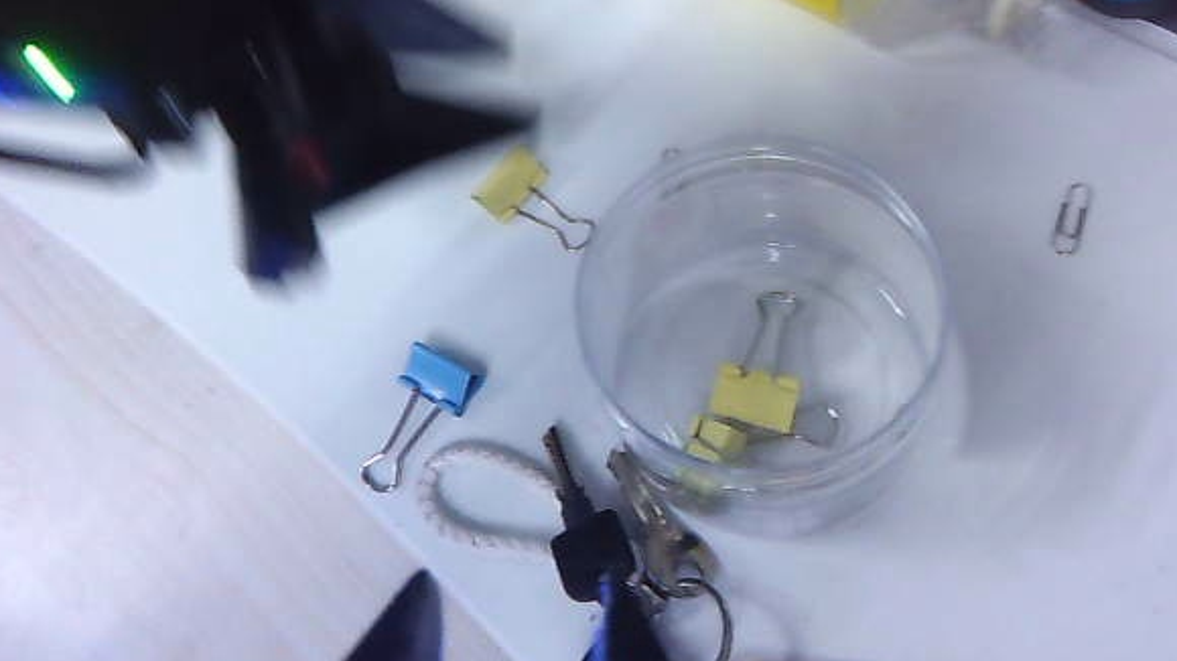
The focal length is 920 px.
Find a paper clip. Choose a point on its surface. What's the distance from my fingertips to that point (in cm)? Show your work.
Where the fingertips would meet: pixel (526, 580), depth ≈ 9.6 cm
Paper clip: pixel (435, 378), depth ≈ 31.0 cm
Forward = object depth - fingertip depth = 31.0 - 9.6 = 21.4 cm
Right of the fingertips ≈ -5.1 cm
Down from the fingertips ≈ 1.5 cm
Total distance = sqrt(forward^2 + right^2 + down^2) = sqrt(21.4^2 + (-5.1)^2 + 1.5^2) = 22.1 cm
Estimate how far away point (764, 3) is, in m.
0.38
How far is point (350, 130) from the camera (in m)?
0.24
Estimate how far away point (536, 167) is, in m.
0.35
